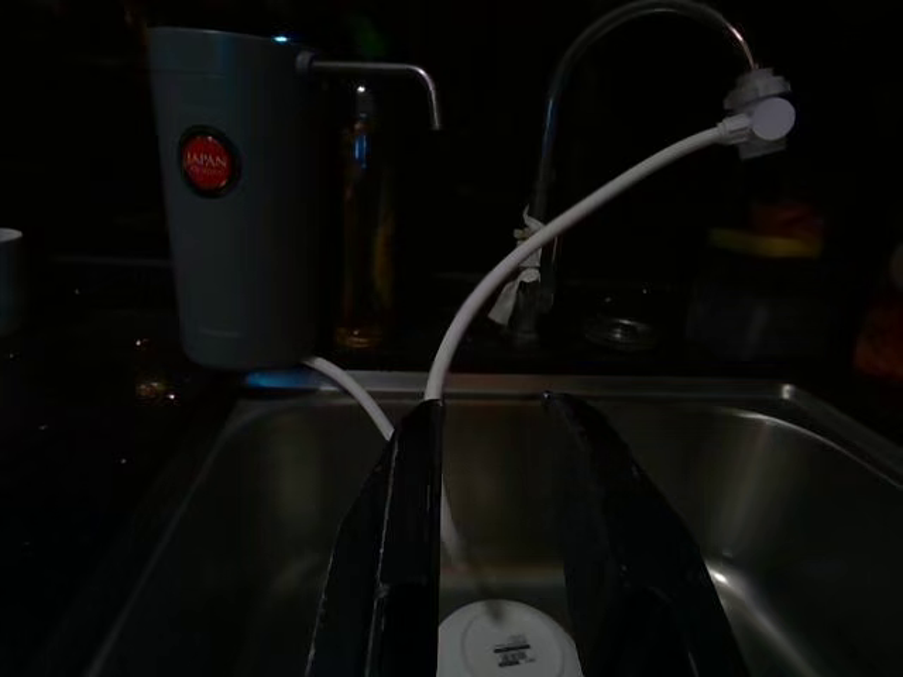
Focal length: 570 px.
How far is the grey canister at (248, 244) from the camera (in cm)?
41.1
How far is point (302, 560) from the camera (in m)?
0.50
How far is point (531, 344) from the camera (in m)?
0.56
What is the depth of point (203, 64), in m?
0.38
